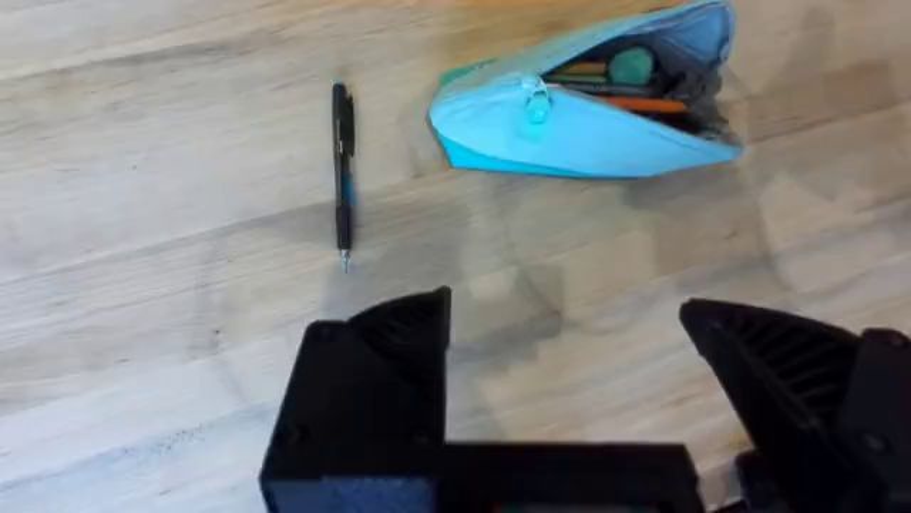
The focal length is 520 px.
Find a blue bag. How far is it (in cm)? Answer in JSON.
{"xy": [520, 126], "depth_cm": 36.7}
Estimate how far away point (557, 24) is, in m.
0.440
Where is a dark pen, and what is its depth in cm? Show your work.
Pixel: (343, 101)
Edge pixels: (343, 84), (343, 268)
Span in pixels = 268 - 84 = 184 px
Physical span ~ 14.2 cm
Depth = focal length * physical span / span in pixels = 520 * 14.2 / 184 = 40.1 cm
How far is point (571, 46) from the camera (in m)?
0.339
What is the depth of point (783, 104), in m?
0.481
